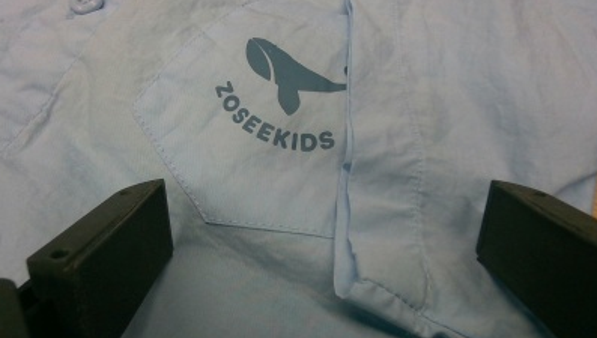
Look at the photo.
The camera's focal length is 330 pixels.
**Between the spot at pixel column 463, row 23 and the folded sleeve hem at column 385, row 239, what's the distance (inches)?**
The distance separating the spot at pixel column 463, row 23 and the folded sleeve hem at column 385, row 239 is roughly 4.1 inches.

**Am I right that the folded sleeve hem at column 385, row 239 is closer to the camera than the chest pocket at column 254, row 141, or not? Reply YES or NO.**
YES.

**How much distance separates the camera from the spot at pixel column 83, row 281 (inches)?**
In this image, the depth of the spot at pixel column 83, row 281 is roughly 2.2 inches.

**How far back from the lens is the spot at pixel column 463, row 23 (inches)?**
The distance from the camera to the spot at pixel column 463, row 23 is 5.3 inches.

